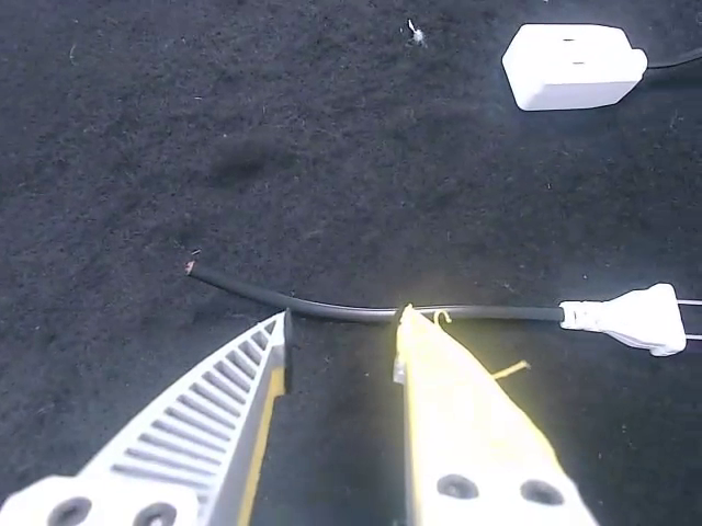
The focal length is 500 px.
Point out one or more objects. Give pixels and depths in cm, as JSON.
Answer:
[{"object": "plug", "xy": [633, 318], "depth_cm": 16.7}, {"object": "socket", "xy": [570, 66], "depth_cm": 19.2}]

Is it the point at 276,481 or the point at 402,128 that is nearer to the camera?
the point at 276,481

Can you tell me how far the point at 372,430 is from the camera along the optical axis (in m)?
0.15

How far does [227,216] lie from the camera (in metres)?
0.17

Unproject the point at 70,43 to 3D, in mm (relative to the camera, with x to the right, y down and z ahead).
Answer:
(-104, -82, 194)

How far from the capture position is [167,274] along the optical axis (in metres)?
0.17

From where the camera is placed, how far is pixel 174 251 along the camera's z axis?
0.554 feet

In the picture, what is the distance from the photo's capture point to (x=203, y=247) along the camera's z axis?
0.17m

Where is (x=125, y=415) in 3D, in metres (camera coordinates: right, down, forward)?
(-0.064, 0.048, 0.150)

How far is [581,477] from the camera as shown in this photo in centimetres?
15.7

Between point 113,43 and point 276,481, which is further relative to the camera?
point 113,43

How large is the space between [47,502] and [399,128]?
163 mm

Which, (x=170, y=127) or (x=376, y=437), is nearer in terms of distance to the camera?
(x=376, y=437)

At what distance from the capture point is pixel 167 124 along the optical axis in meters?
0.18

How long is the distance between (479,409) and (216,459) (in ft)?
0.15

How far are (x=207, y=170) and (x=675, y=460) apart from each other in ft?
0.61

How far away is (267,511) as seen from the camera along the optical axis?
5.69 inches
